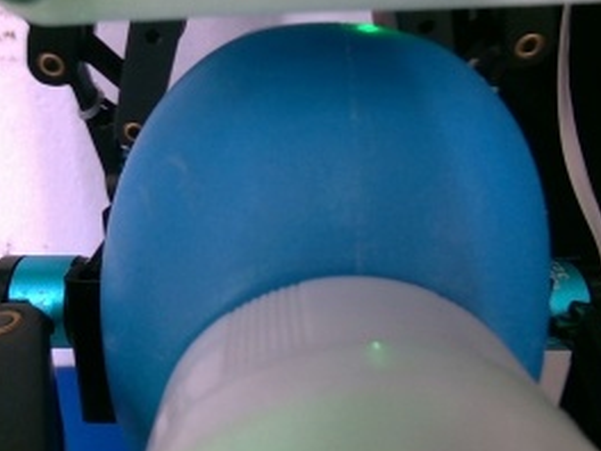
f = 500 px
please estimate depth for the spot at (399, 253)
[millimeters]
80 millimeters
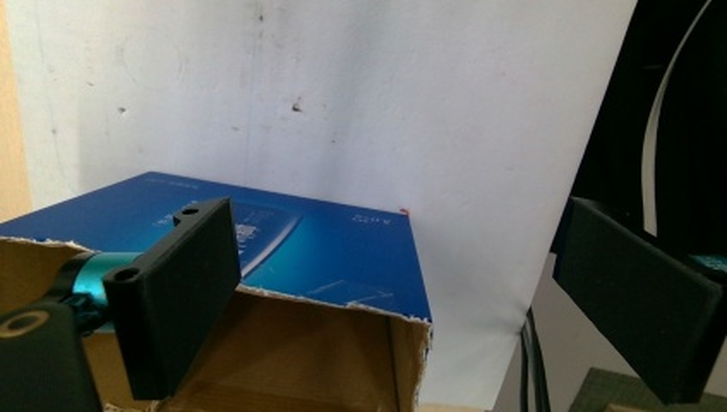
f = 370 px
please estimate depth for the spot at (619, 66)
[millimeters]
398 millimeters
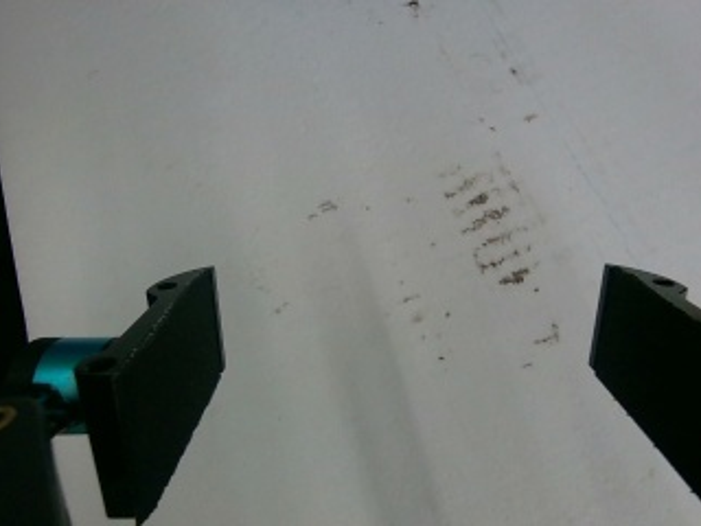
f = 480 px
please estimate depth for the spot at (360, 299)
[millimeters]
240 millimeters
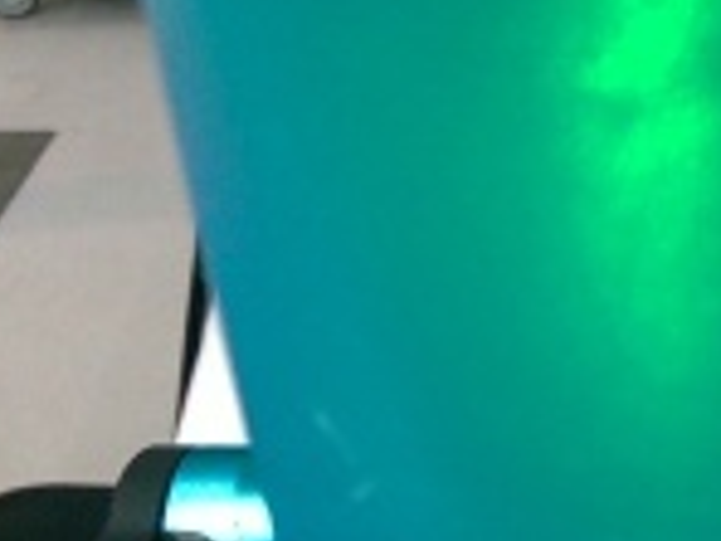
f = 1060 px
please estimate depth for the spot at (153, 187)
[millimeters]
2129 millimeters
